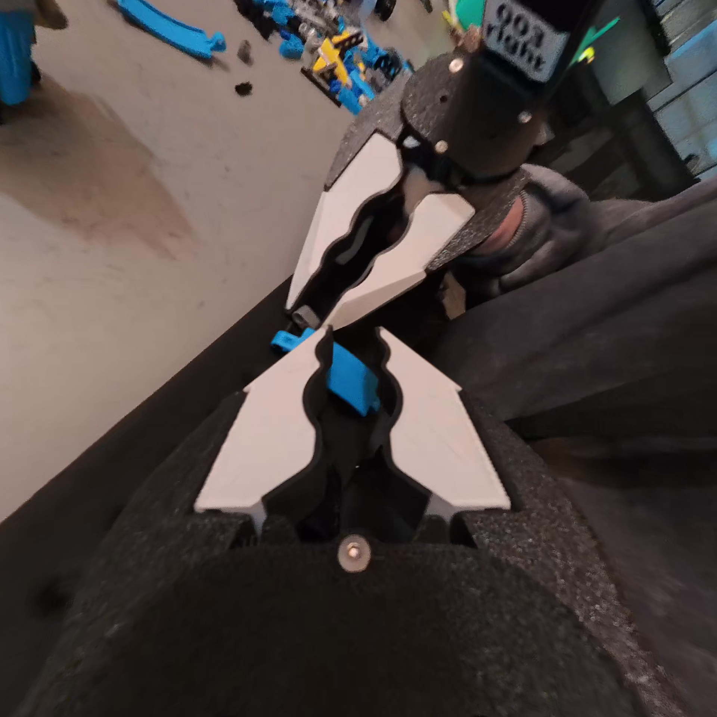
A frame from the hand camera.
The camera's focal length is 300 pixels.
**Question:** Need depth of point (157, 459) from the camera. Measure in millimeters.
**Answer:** About 109 mm

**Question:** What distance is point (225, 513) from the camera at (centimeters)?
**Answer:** About 6.2 cm

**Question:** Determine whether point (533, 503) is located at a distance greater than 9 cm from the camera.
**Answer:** No

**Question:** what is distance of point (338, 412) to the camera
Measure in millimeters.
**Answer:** About 166 mm

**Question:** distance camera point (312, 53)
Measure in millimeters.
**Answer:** About 317 mm

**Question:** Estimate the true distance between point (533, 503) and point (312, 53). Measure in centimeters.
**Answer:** About 44.3 cm

